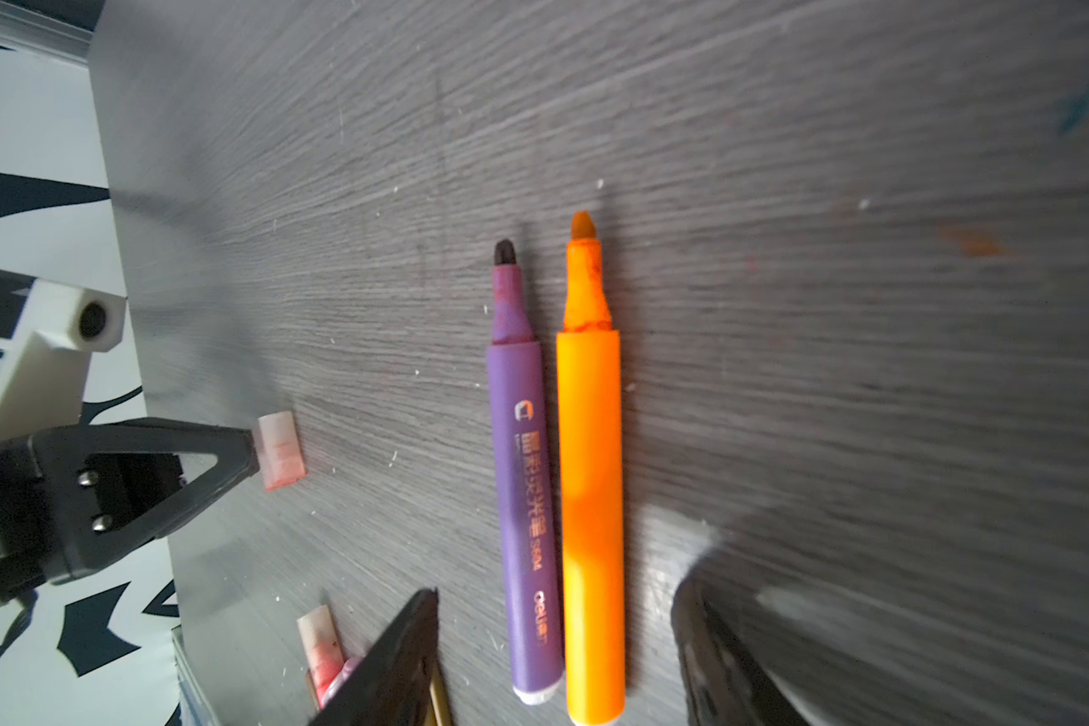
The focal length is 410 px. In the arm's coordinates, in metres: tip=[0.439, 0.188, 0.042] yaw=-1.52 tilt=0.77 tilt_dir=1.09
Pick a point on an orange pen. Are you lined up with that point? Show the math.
Orange pen: at (592, 488)
Spot straight below the gripper: (580, 587)
Gap right in the picture ≈ 0.002 m
Gap up in the picture ≈ 0.025 m
Picture right, in the arm's axes = (cos(yaw), sin(yaw)) = (cos(-1.52), sin(-1.52)) = (0.051, -0.999)
Picture up, in the arm's axes = (-sin(yaw), cos(yaw)) = (0.999, 0.051)
Move = gap right × picture right + gap up × picture up = 0.002 × (0.051, -0.999) + 0.025 × (0.999, 0.051) = (0.025, -0.001) m
Goal = tip + move = (0.439, 0.188) + (0.025, -0.001) = (0.464, 0.187) m
Distance to move = √(0.025² + (-0.001)²) = 0.025 m
Lined up (within 0.02 m)? 0.025 ≥ 0.02, so no
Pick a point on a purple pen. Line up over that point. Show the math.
Purple pen: at (524, 488)
Spot straight below the gripper: (580, 587)
Gap right in the picture ≈ -0.019 m
Gap up in the picture ≈ 0.020 m
Picture right, in the arm's axes = (cos(yaw), sin(yaw)) = (cos(-1.52), sin(-1.52)) = (0.051, -0.999)
Picture up, in the arm's axes = (-sin(yaw), cos(yaw)) = (0.999, 0.051)
Move = gap right × picture right + gap up × picture up = -0.019 × (0.051, -0.999) + 0.020 × (0.999, 0.051) = (0.019, 0.020) m
Goal = tip + move = (0.439, 0.188) + (0.019, 0.020) = (0.458, 0.208) m
Distance to move = √(0.019² + 0.020²) = 0.028 m
Already lined up (within 0.02 m)? 0.028 ≥ 0.02, so no
